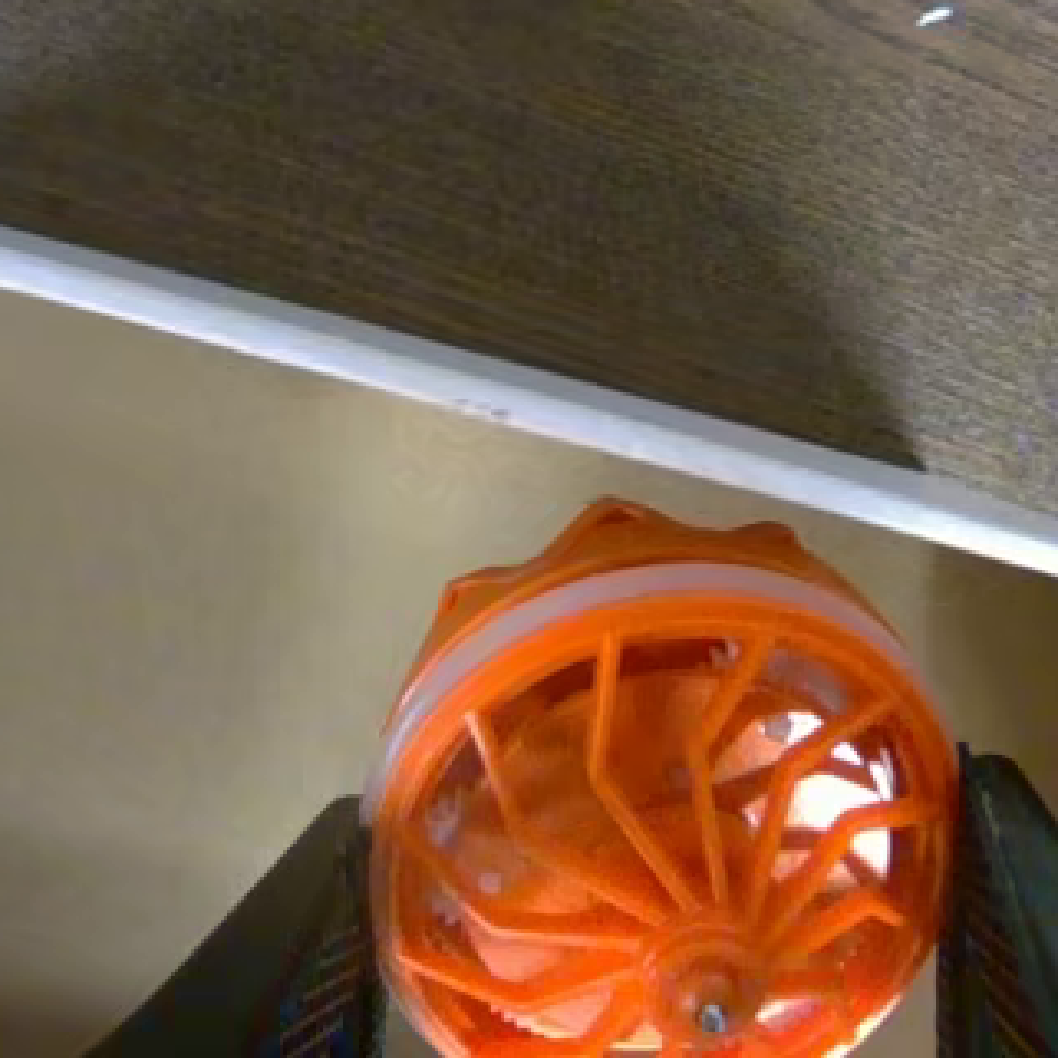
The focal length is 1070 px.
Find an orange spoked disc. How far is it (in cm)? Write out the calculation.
Position in the image: (657, 805)
Opposite edges: (374, 779), (954, 779)
Size in pixels = 954 - 374 = 580 px
True size ≈ 4.8 cm
Distance = focal length × true size / size in pixels = 1070 × 4.8 / 580 = 8.9 cm
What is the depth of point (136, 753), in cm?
18.2
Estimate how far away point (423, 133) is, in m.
0.173
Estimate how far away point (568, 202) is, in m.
0.176
